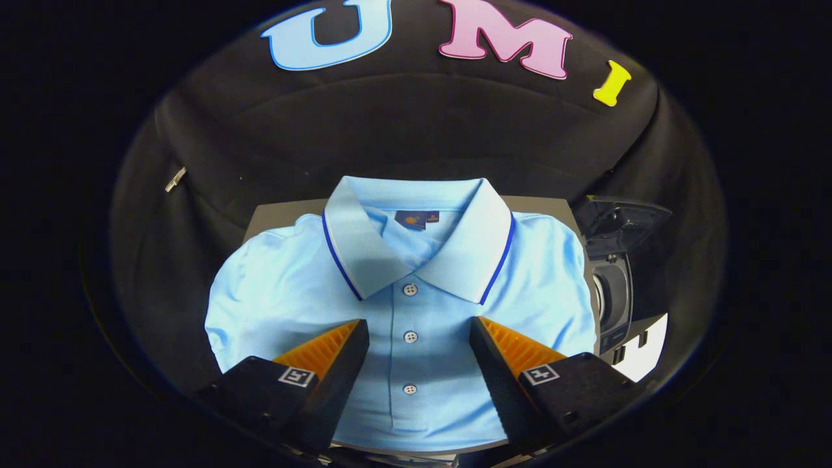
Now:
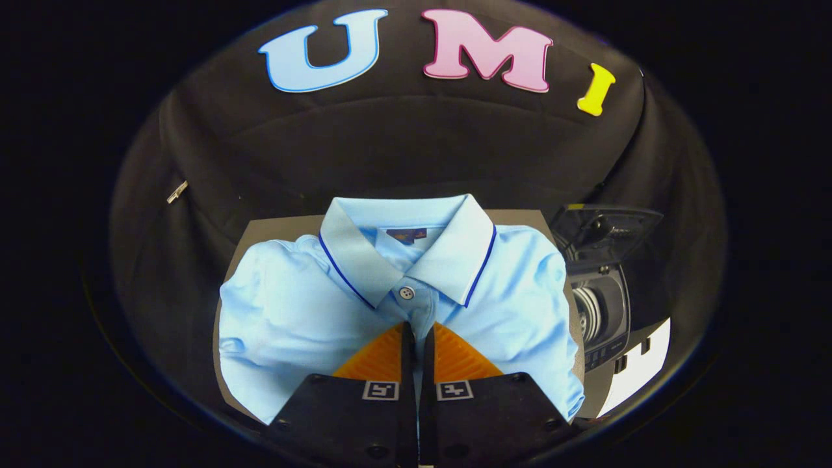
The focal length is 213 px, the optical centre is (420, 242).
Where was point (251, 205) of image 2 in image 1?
[253, 185]
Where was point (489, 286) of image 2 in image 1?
[521, 275]
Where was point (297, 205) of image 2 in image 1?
[301, 184]
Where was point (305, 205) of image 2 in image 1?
[310, 183]
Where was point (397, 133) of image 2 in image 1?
[408, 110]
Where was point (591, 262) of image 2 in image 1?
[599, 249]
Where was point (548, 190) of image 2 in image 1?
[558, 174]
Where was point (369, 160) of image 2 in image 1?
[378, 137]
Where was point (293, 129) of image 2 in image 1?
[298, 106]
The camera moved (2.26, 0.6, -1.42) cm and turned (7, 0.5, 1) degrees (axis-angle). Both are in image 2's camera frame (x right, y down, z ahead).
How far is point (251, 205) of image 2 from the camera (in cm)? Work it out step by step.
Match in image 1: (253, 185)
Lens distortion: too large to triangulate
Depth by eye ≈ 66.6 cm
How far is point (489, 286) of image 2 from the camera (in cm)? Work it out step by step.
Match in image 1: (521, 275)
Lens distortion: too large to triangulate
Depth by eye ≈ 16.4 cm
